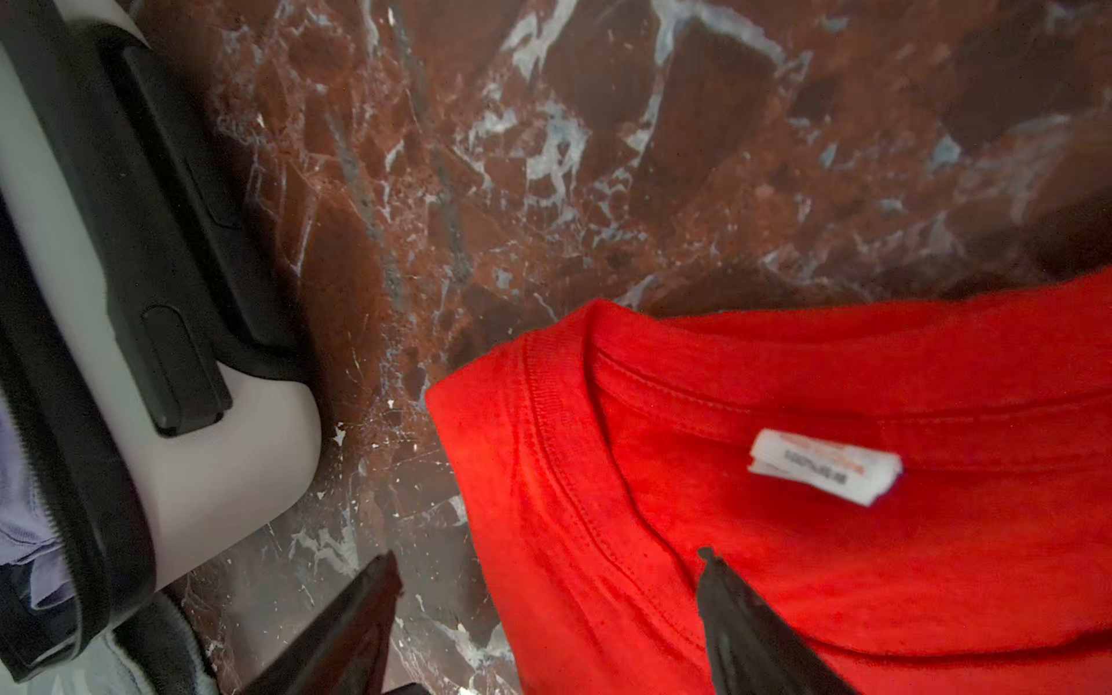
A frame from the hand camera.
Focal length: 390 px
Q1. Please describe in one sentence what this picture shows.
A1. The picture shows a red garment with a white label lying on a brown, marble-patterned surface beside a pale case with black trim, with the dark tips of a gripper visible at the bottom edge.

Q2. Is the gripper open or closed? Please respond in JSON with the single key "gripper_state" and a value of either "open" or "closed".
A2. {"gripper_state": "open"}

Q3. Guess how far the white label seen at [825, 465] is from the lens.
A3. 0.098 m from the camera.

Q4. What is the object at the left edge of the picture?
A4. It appears to be an open, light-coloured suitcase with black trim and a black handle.

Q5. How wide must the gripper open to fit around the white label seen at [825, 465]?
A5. Just about 0.012 m.

